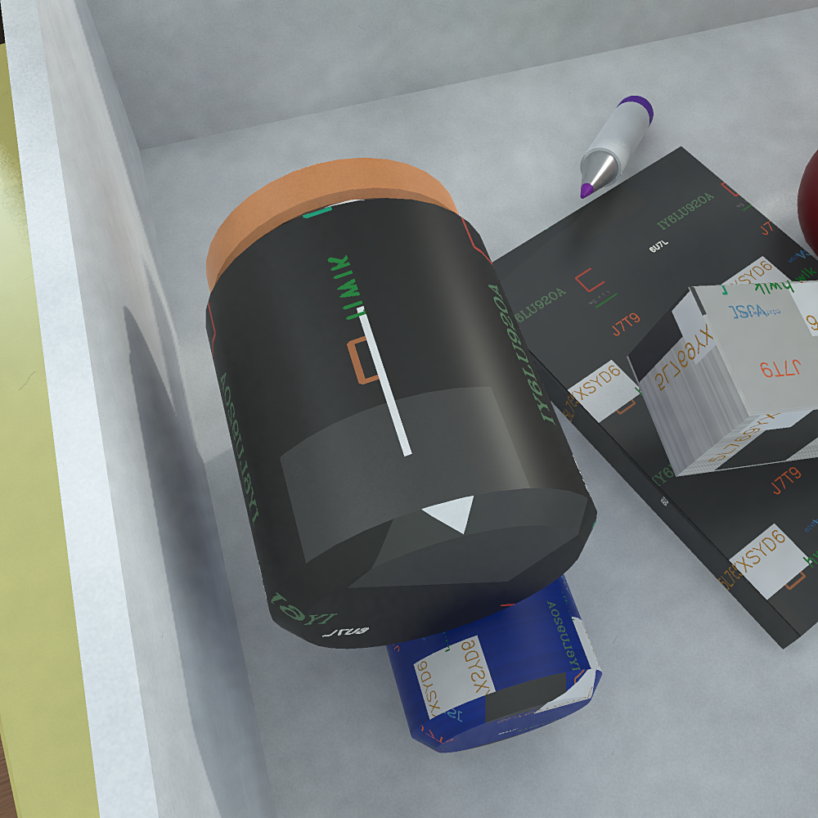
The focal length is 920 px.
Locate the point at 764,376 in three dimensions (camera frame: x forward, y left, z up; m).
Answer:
(0.268, -0.103, 0.009)

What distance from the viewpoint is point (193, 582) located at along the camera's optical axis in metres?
0.245

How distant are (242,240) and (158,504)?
7.3 cm

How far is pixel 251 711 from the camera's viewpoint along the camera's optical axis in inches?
11.83

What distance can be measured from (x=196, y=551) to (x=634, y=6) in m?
0.340

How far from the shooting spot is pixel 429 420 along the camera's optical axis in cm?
20.2

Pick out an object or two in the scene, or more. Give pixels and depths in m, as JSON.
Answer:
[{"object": "jar", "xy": [384, 410], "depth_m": 0.203}]

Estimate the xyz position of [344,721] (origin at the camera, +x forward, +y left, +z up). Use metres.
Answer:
(0.310, 0.022, -0.105)

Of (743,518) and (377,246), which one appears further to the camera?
(743,518)

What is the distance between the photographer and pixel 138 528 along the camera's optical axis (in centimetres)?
18.7

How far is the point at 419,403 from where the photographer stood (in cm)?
20.4

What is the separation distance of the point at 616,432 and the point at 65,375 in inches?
8.62

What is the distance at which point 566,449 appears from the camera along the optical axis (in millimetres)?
221

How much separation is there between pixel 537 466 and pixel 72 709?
0.661ft

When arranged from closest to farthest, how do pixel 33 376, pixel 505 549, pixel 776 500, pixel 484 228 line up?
pixel 505 549 → pixel 776 500 → pixel 33 376 → pixel 484 228

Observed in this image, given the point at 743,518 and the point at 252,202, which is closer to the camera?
the point at 252,202

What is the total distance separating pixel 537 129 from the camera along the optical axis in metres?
0.439

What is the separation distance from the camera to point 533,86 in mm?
453
